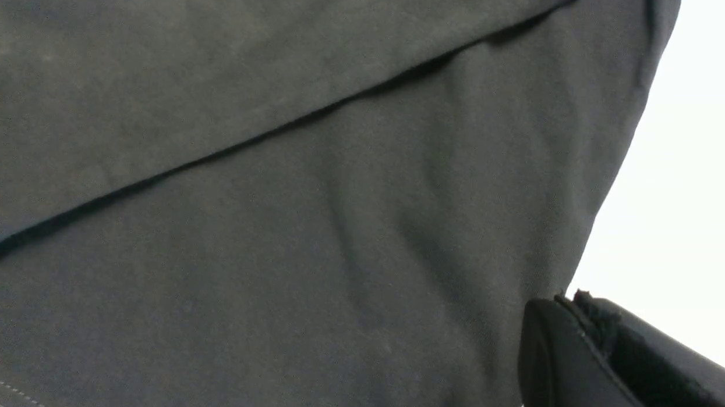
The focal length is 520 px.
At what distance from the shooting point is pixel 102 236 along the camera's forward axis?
195 millimetres

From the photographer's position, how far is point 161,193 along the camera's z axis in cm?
19.9

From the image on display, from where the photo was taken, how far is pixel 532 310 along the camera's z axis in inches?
4.40

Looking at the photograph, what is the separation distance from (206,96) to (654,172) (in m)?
0.19

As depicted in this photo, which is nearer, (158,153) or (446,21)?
(158,153)

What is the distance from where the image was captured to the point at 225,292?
19.9 centimetres

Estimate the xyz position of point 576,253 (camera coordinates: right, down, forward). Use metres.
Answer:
(0.090, 0.021, 0.222)

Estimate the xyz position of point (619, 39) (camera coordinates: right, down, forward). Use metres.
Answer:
(0.114, -0.073, 0.235)

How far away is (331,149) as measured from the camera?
21.1 cm

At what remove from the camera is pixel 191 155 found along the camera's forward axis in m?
0.20

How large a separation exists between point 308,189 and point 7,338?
11.9 centimetres

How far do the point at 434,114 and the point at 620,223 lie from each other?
0.09 meters

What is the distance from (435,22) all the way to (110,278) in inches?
6.41

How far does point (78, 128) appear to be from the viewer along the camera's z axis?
0.19 metres

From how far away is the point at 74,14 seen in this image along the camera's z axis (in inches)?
7.81

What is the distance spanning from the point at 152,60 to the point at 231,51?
0.096ft

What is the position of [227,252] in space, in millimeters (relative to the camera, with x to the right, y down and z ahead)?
(-51, 19, 201)

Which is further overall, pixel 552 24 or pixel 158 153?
pixel 552 24

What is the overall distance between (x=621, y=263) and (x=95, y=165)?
0.21 meters

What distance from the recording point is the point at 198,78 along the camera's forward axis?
203 millimetres

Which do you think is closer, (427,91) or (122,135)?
(122,135)
